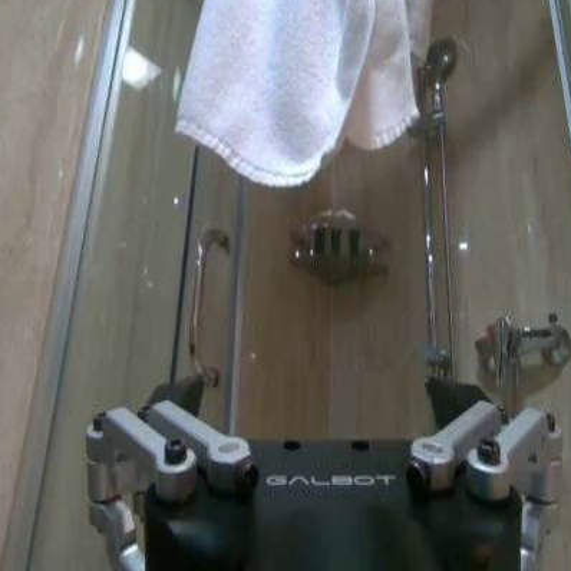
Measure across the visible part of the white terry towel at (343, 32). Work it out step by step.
Actual size ≈ 31.3 cm
Endpoints: (203, 12), (424, 44)
Size in pixels = √((424 - 203)² + (44 - 12)²) = 223 px
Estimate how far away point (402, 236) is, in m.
1.466
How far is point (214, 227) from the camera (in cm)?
65.6
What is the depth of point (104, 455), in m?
0.151
